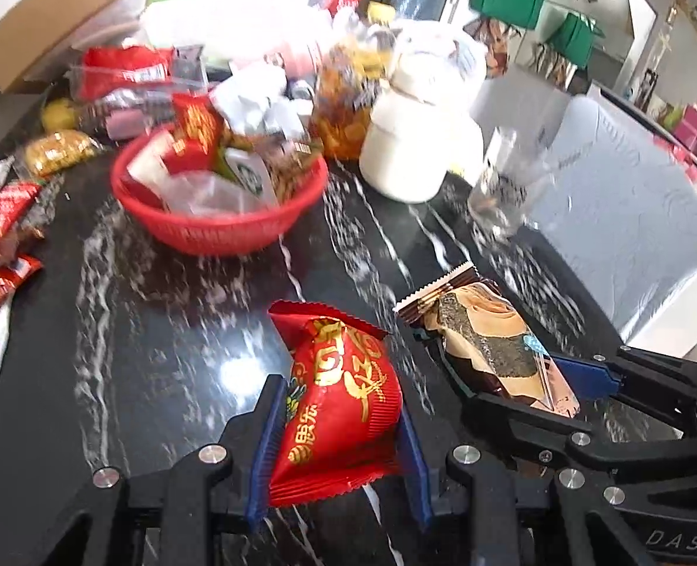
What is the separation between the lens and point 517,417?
0.367 ft

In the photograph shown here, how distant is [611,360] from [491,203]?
10.77 inches

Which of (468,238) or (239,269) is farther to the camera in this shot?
(468,238)

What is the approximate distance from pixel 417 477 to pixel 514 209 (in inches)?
14.37

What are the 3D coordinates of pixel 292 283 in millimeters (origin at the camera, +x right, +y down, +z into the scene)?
(-42, 1, 272)

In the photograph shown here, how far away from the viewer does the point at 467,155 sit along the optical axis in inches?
18.44

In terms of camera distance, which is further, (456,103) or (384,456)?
(456,103)

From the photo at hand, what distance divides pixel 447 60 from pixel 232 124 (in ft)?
0.737

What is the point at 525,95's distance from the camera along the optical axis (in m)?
1.838

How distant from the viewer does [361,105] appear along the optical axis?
375 mm

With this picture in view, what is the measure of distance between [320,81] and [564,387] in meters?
0.394

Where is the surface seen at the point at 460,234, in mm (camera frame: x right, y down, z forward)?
(123, -53, 380)

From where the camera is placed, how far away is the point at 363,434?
0.095 meters

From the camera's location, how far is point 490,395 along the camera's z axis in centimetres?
12.4

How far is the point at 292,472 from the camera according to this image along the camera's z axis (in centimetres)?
8.5

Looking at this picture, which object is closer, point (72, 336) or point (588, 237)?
point (72, 336)

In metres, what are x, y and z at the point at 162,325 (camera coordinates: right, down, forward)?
(-0.124, 0.028, 0.218)

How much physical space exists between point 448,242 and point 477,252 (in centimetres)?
3.4

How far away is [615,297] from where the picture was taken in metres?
0.532

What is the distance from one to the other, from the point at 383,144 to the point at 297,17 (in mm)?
421

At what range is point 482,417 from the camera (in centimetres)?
12.2

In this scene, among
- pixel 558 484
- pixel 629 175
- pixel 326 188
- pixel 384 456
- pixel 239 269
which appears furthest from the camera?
pixel 629 175

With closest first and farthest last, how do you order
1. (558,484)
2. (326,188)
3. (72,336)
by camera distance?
(558,484) < (72,336) < (326,188)
